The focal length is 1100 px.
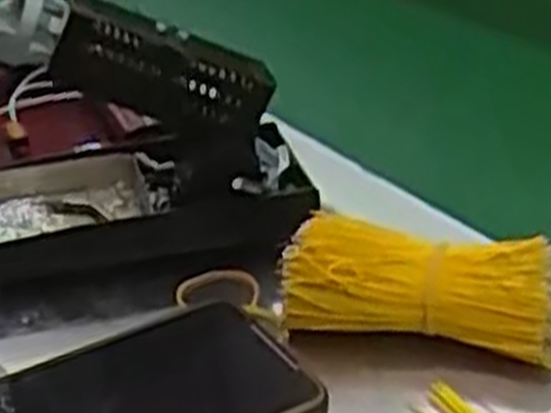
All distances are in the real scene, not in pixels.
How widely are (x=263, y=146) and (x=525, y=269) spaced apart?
0.498 feet

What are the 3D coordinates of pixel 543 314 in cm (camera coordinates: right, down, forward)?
(9.4, 3.9, 40.1)

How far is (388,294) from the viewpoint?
16.12 inches

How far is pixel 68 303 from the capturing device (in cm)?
45.9

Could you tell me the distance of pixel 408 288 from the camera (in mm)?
410

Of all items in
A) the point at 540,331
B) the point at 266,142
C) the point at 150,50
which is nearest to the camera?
the point at 540,331

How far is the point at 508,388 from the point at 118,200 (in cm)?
19.9

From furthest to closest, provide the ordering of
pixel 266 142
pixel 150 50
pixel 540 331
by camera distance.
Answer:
pixel 266 142
pixel 150 50
pixel 540 331

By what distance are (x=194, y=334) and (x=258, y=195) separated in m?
0.09

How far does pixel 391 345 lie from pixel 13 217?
0.606 feet

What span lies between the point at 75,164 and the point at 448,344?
0.20m

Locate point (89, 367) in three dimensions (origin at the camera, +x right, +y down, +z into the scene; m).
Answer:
(-0.087, 0.075, 0.507)

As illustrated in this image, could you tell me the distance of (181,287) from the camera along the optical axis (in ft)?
1.50

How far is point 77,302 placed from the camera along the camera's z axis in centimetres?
45.9

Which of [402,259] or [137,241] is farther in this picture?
[137,241]

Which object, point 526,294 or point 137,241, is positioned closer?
point 526,294

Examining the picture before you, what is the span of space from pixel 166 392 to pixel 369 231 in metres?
0.17

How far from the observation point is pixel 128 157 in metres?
0.52

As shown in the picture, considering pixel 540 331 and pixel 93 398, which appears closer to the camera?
pixel 540 331

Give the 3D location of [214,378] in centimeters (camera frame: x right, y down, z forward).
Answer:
(-3.0, 8.6, 54.4)

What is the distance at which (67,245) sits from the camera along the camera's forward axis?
0.46m

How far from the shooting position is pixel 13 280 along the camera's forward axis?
46.1 centimetres

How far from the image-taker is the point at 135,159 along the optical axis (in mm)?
518
